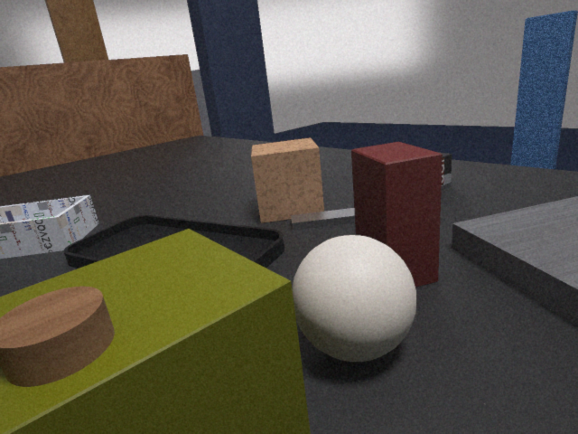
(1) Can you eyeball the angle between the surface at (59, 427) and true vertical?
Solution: Approx. 0°
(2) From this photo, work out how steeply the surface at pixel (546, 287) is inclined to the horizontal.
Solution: Approx. 90°
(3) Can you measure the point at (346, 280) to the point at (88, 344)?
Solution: Approx. 9cm
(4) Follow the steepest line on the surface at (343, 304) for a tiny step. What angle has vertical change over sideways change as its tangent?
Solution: Approx. 63°
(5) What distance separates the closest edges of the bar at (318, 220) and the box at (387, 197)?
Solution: Approx. 6cm
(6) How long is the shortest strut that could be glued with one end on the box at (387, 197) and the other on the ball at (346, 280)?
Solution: Approx. 2cm
